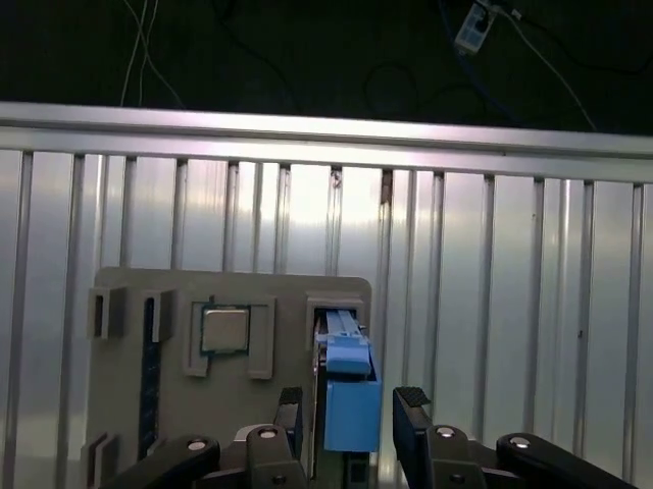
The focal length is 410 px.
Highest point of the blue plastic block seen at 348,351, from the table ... 16.1 cm
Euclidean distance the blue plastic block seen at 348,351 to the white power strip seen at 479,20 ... 129.1 cm
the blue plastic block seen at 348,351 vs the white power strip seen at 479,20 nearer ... The blue plastic block
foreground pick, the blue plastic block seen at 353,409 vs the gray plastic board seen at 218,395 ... The blue plastic block
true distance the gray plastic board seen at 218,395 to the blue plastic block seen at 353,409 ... 18.0 cm
